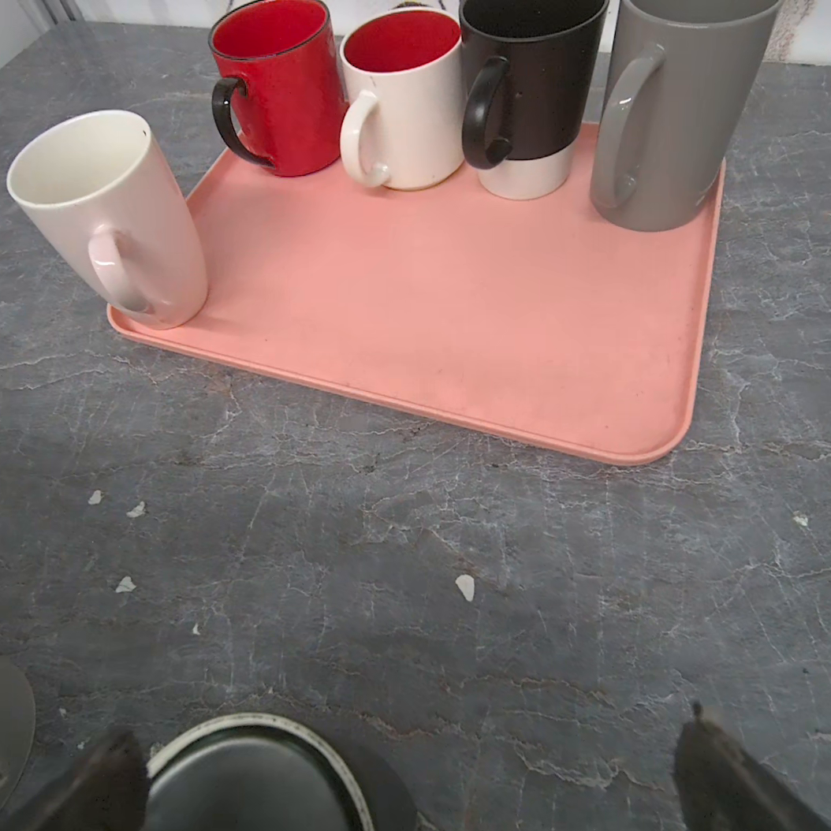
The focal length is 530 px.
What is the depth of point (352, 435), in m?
0.311
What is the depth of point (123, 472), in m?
0.318
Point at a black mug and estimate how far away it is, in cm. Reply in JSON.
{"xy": [501, 57], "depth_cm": 30.6}
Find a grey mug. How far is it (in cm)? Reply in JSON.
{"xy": [691, 47], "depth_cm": 26.7}
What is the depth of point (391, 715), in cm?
23.7
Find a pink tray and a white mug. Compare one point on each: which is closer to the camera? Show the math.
Pink tray: pixel (512, 320), depth ≈ 33.4 cm
White mug: pixel (107, 214), depth ≈ 28.1 cm
Depths: 28.1 < 33.4
Closer: white mug
